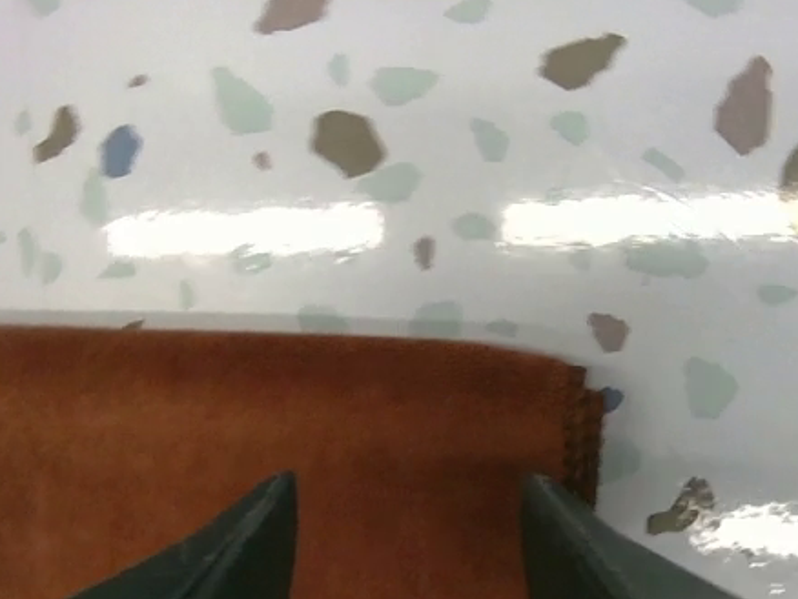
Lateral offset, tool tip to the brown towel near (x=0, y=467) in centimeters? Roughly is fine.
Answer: 13 cm left
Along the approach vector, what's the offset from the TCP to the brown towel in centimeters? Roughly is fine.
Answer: ~5 cm
